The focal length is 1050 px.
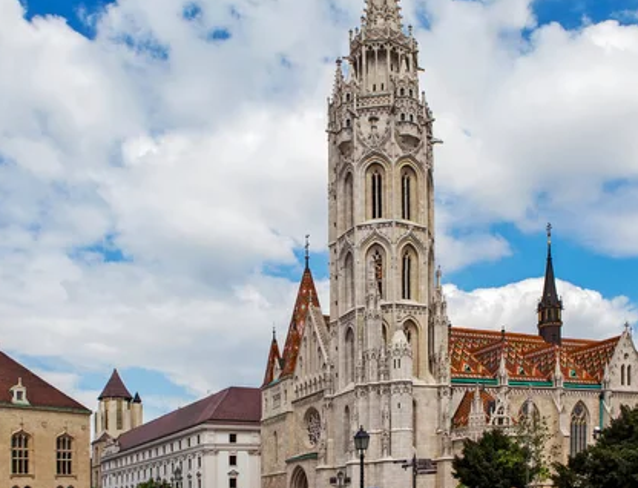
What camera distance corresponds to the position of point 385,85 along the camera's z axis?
249ft

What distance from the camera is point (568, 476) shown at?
4758 cm

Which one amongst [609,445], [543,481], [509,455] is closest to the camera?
[609,445]

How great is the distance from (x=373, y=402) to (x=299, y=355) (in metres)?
13.5

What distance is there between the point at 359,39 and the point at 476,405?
28085 millimetres

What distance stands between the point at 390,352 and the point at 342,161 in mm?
14924

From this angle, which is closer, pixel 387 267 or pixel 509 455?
pixel 509 455

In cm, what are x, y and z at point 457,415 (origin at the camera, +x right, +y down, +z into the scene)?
(941, 1157, 7135)

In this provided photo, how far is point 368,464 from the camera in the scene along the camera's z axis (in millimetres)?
66193

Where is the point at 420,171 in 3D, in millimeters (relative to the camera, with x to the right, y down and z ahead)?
(7204, -5146, 73845)

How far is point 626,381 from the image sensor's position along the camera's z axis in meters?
78.4

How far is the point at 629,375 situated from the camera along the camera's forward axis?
78674 millimetres

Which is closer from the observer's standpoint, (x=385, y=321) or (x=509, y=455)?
(x=509, y=455)

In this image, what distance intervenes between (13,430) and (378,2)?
1581 inches

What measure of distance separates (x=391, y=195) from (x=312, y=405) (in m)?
16.6

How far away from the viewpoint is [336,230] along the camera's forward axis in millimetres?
75877

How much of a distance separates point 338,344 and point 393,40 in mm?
22638

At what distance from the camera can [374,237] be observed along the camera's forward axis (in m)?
71.9

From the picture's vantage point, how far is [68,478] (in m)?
71.0

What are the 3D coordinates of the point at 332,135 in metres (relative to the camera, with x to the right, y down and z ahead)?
(0.97, -8.00, 77.35)

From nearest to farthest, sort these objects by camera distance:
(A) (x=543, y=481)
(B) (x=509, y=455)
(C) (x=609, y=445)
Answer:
(C) (x=609, y=445)
(B) (x=509, y=455)
(A) (x=543, y=481)

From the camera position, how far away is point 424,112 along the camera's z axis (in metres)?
75.0
